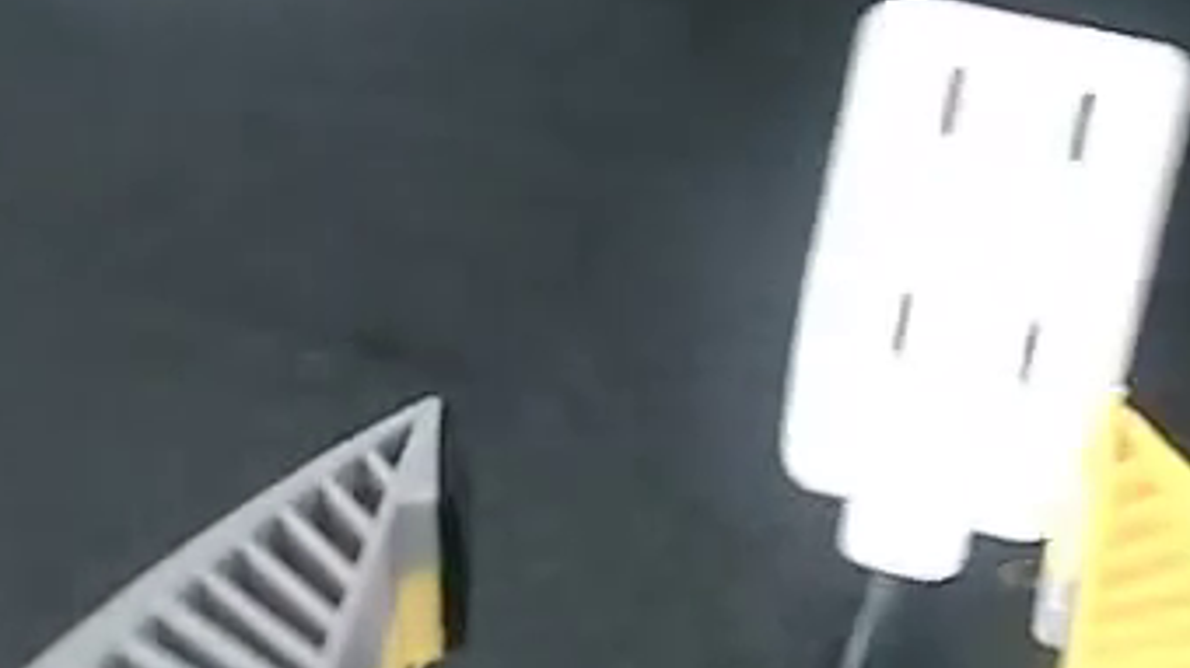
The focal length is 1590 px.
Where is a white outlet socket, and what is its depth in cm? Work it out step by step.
Location: (988, 278)
Edges: (913, 579), (1035, 18)
Size in pixels = √((1035 − 913)² + (579 − 18)²) = 574 px
Physical size ≈ 5.7 cm
Depth = focal length × physical size / size in pixels = 1590 × 5.7 / 574 = 15.8 cm
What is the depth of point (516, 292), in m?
0.178
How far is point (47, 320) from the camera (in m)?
0.187
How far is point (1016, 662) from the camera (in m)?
0.171
